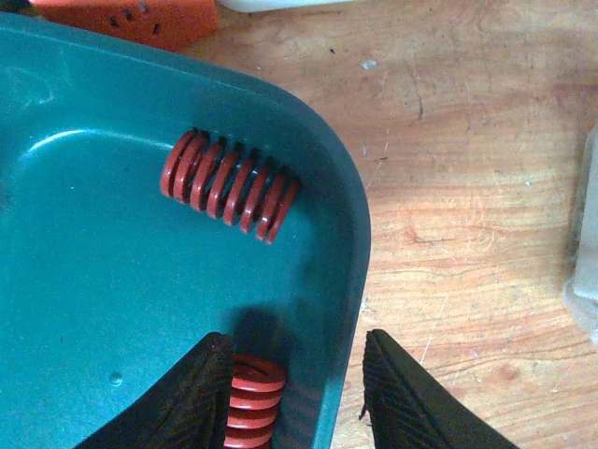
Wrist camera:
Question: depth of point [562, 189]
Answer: 18.5cm.

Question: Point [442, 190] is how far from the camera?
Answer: 18.0cm.

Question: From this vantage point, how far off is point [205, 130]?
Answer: 14.7cm.

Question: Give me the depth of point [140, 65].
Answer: 11.0cm.

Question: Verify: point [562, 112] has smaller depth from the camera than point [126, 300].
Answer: Nope.

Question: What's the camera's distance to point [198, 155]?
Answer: 14.3cm.

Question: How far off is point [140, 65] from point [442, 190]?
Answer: 14.3cm.

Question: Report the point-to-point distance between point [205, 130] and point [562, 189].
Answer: 18.0cm.

